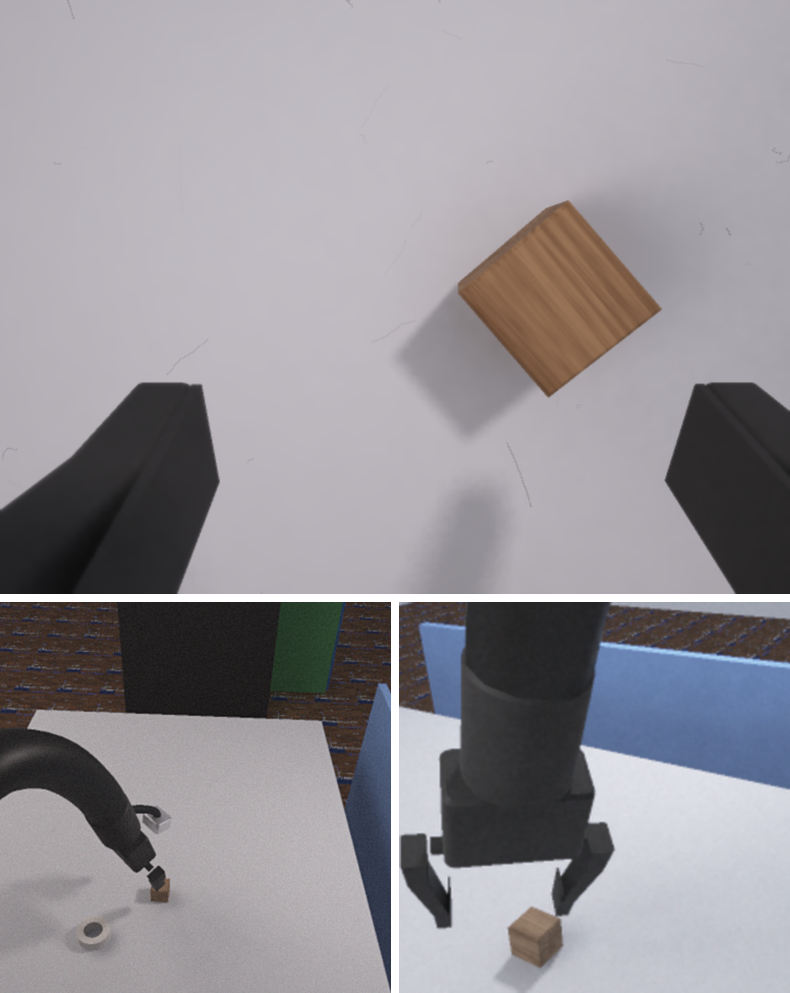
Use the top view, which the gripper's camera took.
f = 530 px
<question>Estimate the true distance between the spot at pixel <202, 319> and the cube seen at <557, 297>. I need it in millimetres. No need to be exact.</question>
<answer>104 mm</answer>
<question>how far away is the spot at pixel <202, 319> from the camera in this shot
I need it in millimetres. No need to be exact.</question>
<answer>161 mm</answer>
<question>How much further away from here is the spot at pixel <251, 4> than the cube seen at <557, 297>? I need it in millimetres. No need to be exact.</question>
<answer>32 mm</answer>
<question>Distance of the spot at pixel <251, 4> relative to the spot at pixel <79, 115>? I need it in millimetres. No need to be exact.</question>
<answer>62 mm</answer>
